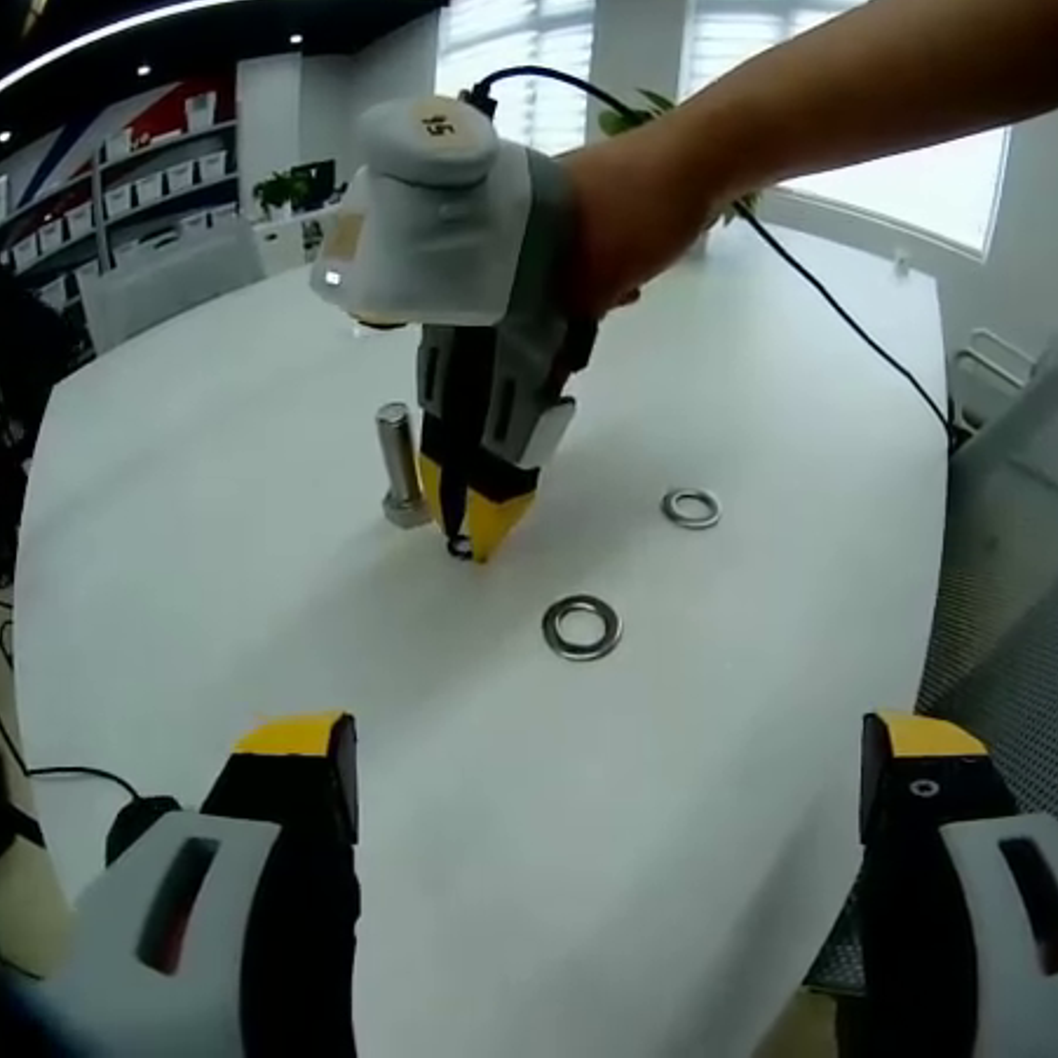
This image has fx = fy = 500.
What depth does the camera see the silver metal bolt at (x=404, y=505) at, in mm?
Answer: 262
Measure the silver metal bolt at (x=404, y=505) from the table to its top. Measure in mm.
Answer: 67
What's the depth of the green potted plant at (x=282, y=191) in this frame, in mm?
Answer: 2080
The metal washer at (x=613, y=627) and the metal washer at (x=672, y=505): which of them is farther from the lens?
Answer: metal washer at (x=672, y=505)
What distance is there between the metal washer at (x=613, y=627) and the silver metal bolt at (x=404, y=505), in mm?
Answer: 132
